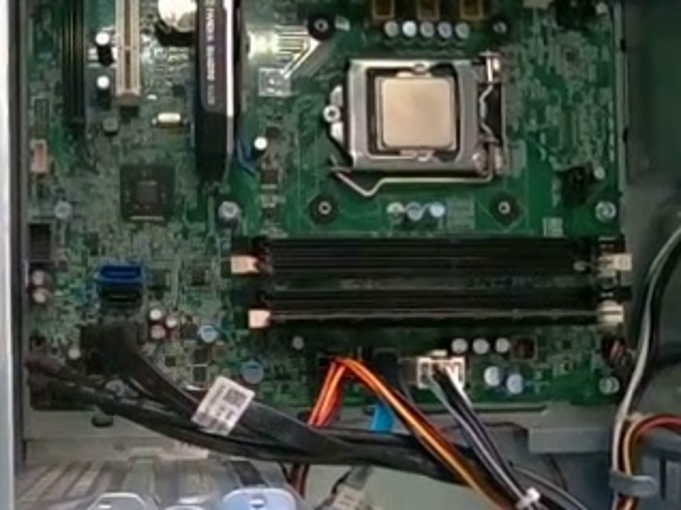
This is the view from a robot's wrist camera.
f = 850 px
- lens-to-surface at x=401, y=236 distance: 35.6 cm
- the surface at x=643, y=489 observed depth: 33.0 cm
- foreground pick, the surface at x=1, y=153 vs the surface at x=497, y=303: the surface at x=1, y=153
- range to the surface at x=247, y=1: 35.6 cm
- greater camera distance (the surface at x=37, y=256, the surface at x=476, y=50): the surface at x=476, y=50
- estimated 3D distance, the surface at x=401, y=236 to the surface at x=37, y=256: 14.7 cm
